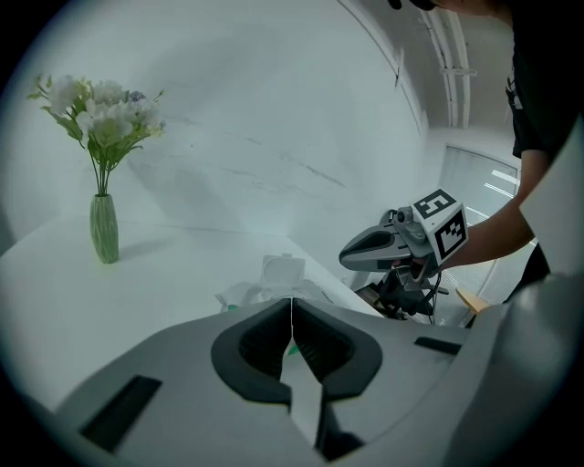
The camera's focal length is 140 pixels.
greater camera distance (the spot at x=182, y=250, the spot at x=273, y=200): the spot at x=273, y=200
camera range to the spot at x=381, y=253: 18.1 cm
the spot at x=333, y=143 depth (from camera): 59.5 cm
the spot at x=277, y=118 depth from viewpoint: 42.0 cm
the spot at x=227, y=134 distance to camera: 36.3 cm
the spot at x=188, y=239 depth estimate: 35.2 cm
